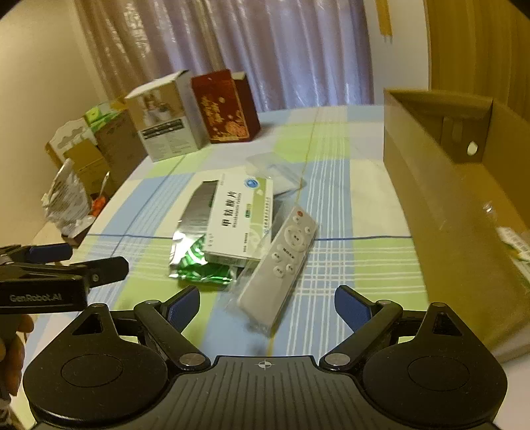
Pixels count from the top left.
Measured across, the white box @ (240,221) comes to 70 millimetres.
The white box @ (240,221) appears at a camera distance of 278 millimetres.
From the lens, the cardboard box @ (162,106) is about 457 millimetres away.
